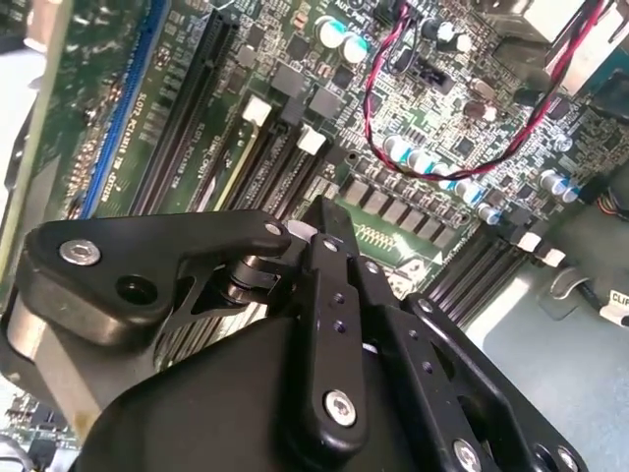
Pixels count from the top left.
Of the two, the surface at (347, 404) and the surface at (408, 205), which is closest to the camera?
The surface at (347, 404) is in front.
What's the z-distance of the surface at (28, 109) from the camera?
About 6 centimetres from the camera.
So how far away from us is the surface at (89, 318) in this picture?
It's about 6 centimetres away.
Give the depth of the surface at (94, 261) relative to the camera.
7 centimetres.
